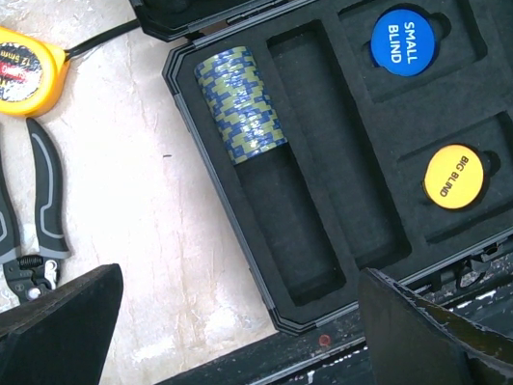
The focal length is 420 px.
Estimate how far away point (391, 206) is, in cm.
29.6
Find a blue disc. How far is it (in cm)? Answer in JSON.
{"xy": [403, 40], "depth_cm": 30.0}
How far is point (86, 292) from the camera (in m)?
0.116
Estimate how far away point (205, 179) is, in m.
0.326
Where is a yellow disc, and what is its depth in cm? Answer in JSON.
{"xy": [454, 177], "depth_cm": 31.3}
